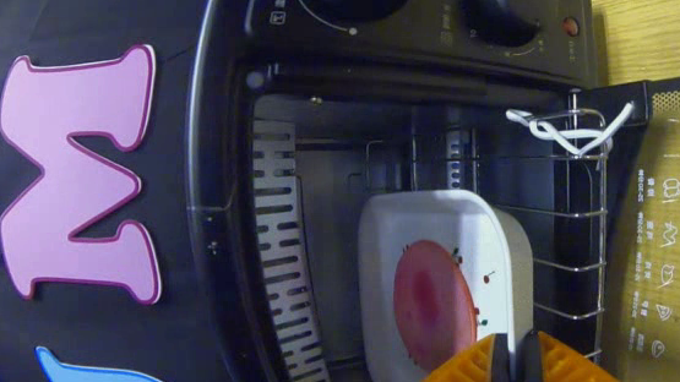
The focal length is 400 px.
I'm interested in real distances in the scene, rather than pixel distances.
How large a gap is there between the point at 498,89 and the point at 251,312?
4.98 inches

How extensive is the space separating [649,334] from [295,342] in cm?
19.3

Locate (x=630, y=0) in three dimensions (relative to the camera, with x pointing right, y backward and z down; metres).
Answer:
(0.138, -0.146, -0.119)

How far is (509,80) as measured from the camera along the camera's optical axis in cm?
13.7

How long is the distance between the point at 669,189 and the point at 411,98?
12.9 centimetres

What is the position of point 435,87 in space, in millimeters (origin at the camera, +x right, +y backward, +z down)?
(31, -132, -41)

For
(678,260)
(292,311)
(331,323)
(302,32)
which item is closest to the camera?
(302,32)

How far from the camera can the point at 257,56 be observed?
0.376 feet

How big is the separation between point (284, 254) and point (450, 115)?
117 millimetres

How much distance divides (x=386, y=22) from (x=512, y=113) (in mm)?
67

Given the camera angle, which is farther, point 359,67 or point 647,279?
point 647,279

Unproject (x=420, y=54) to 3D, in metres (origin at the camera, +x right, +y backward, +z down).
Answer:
(0.023, -0.122, -0.051)

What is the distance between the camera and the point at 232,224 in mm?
121

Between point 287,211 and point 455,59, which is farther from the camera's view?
point 287,211

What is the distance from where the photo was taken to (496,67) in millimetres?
130

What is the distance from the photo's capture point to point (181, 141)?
0.390 ft

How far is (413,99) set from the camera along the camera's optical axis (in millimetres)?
135

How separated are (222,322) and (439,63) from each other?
0.120m

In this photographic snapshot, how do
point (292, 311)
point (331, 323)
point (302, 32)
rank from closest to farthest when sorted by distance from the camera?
1. point (302, 32)
2. point (292, 311)
3. point (331, 323)

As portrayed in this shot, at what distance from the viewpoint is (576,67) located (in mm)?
139

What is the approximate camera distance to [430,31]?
0.401 feet

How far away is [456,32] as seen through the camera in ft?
0.408
